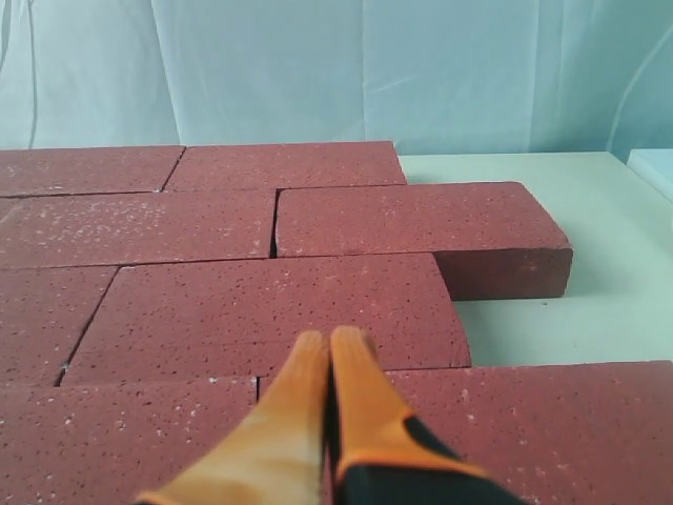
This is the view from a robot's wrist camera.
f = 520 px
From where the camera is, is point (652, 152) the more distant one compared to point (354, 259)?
yes
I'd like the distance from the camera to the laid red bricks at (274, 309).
346 mm
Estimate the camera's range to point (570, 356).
376 mm
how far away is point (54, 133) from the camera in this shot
696 mm
